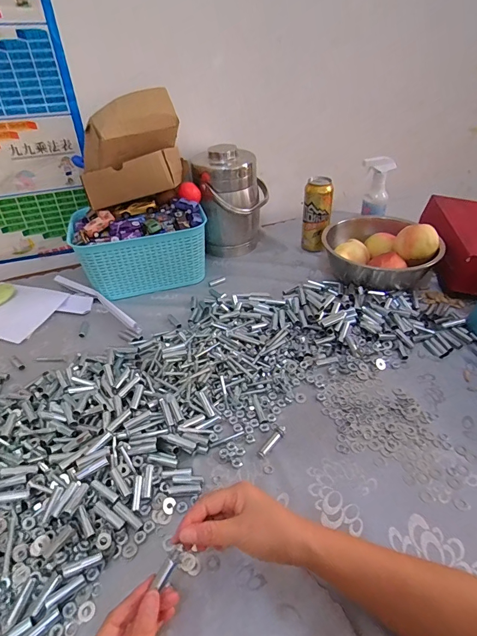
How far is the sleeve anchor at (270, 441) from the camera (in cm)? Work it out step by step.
Endpoints: (284, 427), (259, 457)
Physical size: about 5.3 cm
Size in pixels = sqrt((284 - 259)^2 + (457 - 427)^2) = 39 px
Focal length: about 360 px
Depth = focal length * physical size / size in pixels = 360 * 5.3 / 39 = 48.9 cm
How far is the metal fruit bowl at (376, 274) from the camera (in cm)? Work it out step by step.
Endpoints: (323, 246), (445, 251)
Physical size: about 25.7 cm
Size in pixels = sqrt((445 - 323)^2 + (251 - 246)^2) = 122 px
Depth = focal length * physical size / size in pixels = 360 * 25.7 / 122 = 75.8 cm
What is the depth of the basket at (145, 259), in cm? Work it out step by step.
Endpoints: (67, 243), (204, 239)
Physical size: about 30.4 cm
Size in pixels = sqrt((204 - 67)^2 + (243 - 239)^2) = 137 px
Depth = focal length * physical size / size in pixels = 360 * 30.4 / 137 = 79.9 cm
